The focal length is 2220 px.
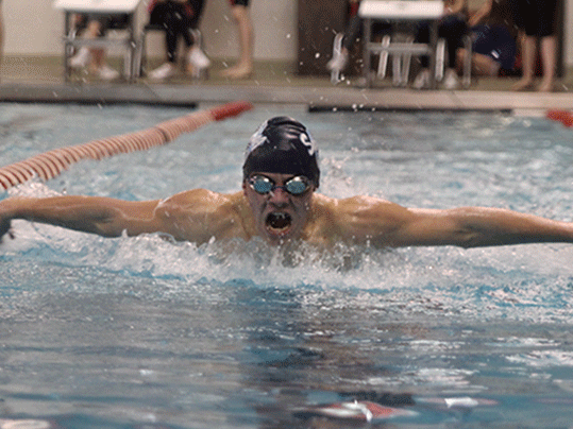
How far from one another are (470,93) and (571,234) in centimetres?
1270

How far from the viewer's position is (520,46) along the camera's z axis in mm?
24213

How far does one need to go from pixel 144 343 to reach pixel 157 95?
46.0ft

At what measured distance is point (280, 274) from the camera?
22.5 ft

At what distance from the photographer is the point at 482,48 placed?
24.1 meters

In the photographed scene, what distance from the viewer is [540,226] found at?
20.8 feet

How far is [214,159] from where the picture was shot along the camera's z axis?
13.4 m

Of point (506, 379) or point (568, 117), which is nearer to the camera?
point (506, 379)

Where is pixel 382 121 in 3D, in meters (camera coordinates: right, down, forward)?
(0.77, -0.75, 17.88)

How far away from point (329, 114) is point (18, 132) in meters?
3.69

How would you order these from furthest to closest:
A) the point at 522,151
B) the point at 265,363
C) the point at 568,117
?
the point at 568,117 → the point at 522,151 → the point at 265,363

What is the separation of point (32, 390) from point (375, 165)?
8.60 m

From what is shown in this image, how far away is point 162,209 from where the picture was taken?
7011 millimetres

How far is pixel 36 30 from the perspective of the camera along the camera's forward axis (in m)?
28.2

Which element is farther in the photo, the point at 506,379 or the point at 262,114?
the point at 262,114

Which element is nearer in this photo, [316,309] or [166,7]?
[316,309]

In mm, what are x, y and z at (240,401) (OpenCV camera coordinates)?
(-94, 387, 4574)

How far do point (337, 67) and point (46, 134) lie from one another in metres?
6.59

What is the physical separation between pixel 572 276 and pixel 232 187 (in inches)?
184

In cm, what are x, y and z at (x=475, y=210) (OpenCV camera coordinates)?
(55, -1, 651)

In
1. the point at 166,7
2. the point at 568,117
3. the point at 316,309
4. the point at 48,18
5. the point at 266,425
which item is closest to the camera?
the point at 266,425

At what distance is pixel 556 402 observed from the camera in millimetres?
4629

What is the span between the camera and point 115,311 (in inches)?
241
